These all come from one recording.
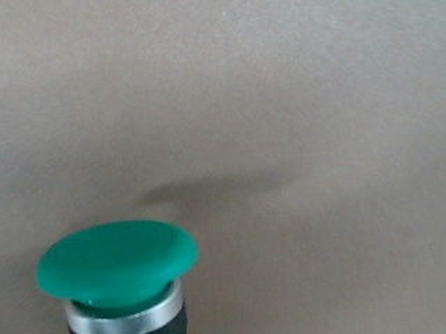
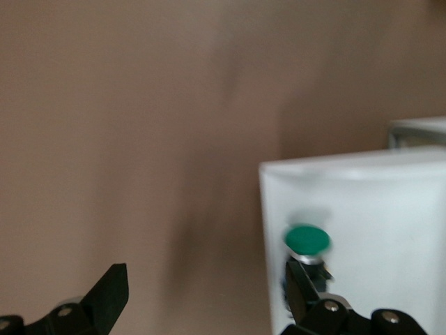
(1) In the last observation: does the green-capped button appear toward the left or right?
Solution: right
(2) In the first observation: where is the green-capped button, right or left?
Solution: left
